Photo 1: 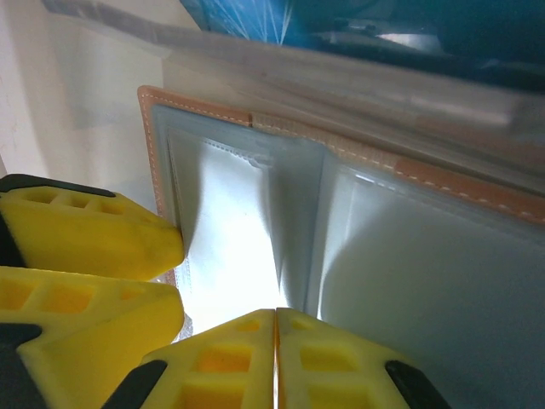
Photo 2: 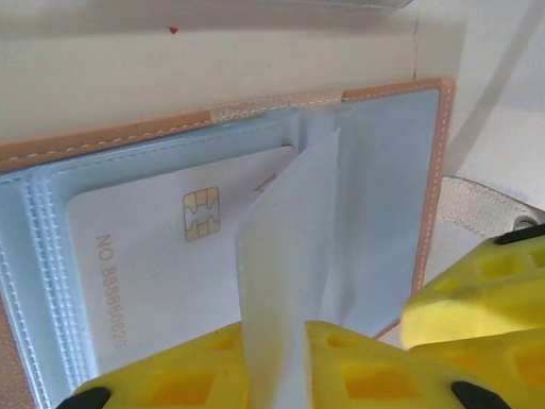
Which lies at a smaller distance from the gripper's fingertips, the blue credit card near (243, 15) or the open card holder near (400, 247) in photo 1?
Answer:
The open card holder.
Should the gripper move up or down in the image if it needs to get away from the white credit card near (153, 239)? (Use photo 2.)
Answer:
Down.
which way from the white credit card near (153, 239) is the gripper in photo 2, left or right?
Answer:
Right.
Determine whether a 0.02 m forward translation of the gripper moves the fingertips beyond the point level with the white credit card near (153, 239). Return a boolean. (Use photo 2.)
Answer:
True
